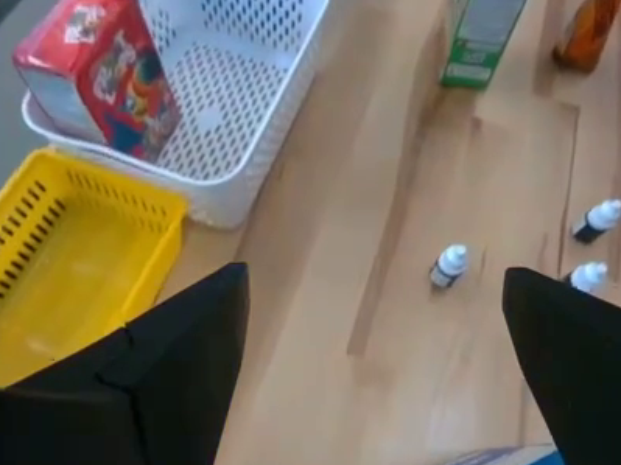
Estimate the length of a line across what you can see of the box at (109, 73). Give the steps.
Real span ≈ 7.8 cm
Opposite edges: (37, 101), (158, 55)
Apparent span = √((158 - 37)² + (101 - 55)²) = 129 px
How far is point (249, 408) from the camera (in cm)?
31.2
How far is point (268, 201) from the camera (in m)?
0.381
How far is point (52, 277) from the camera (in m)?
0.341
